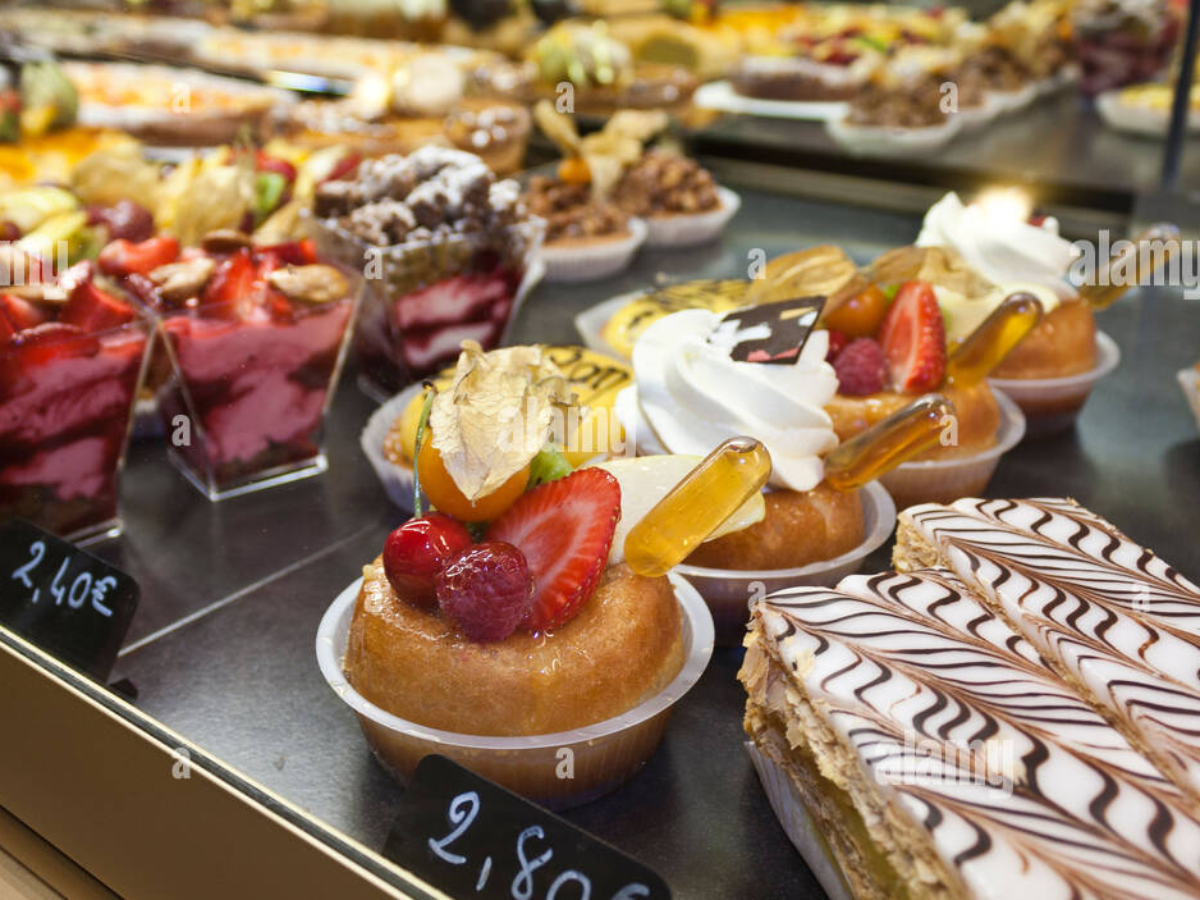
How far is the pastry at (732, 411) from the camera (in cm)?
30.8
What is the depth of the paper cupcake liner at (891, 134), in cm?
64.6
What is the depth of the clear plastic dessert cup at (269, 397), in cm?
36.8
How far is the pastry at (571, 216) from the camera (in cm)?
54.6
